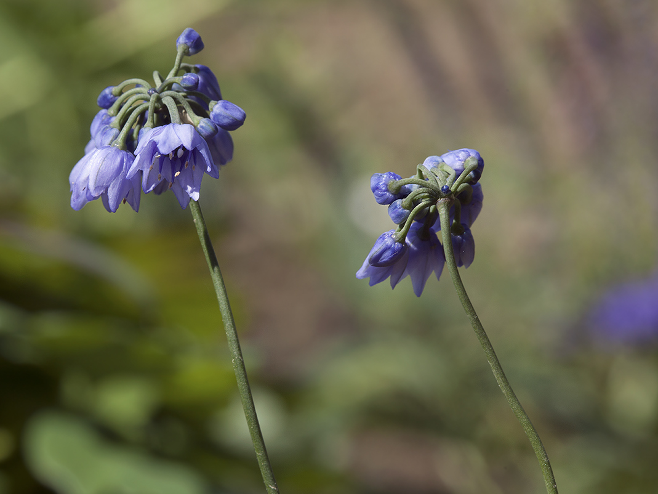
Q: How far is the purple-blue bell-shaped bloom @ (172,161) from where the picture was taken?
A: 18.9 centimeters.
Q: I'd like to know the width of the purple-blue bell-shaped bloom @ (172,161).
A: 1.6 centimeters.
